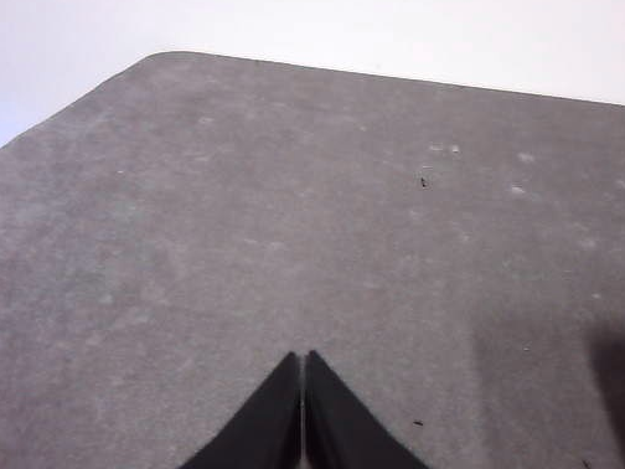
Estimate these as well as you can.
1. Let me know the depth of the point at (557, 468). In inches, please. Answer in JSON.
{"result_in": 9.9}
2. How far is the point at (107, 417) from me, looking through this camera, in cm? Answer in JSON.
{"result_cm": 25.4}
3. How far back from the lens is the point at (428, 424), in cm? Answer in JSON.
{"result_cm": 26.5}
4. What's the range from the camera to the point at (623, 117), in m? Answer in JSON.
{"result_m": 0.653}
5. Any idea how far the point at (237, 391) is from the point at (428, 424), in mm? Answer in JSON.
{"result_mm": 92}
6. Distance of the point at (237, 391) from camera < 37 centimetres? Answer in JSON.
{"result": true}
